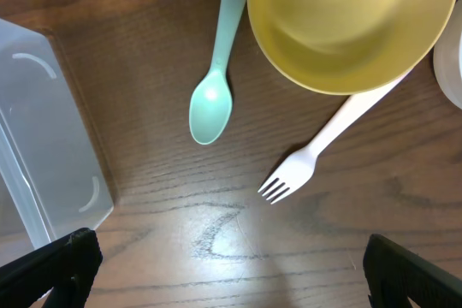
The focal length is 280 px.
**Question:** The white bowl seen at <461, 77> — how much sideways and how much up or down to line up?
**Answer:** right by 14.3 cm / up by 4.3 cm

**Question:** After a 30 cm push forward along its pointing axis, is the end effector still shy of the white bowl seen at <461, 77>? Write 1 for yes and 0 for no.
**Answer:** 0

